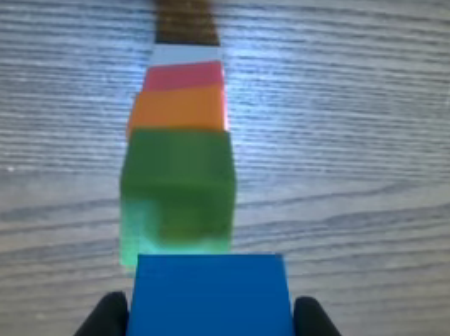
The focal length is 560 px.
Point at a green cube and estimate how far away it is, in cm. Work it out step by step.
Pixel: (177, 185)
Edges: (121, 197), (233, 197)
Span in pixels = 233 - 121 = 112 px
Actual span ≈ 2.6 cm
Depth = focal length · actual span / span in pixels = 560 · 2.6 / 112 = 13.0 cm
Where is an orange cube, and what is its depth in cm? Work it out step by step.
Pixel: (192, 109)
Edges: (133, 112), (225, 107)
Span in pixels = √((225 - 133)² + (112 - 107)²) = 92 px
Actual span ≈ 2.5 cm
Depth = focal length · actual span / span in pixels = 560 · 2.5 / 92 = 15.2 cm
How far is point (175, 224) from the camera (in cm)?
13.2
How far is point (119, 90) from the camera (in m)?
0.220
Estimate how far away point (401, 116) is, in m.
0.229
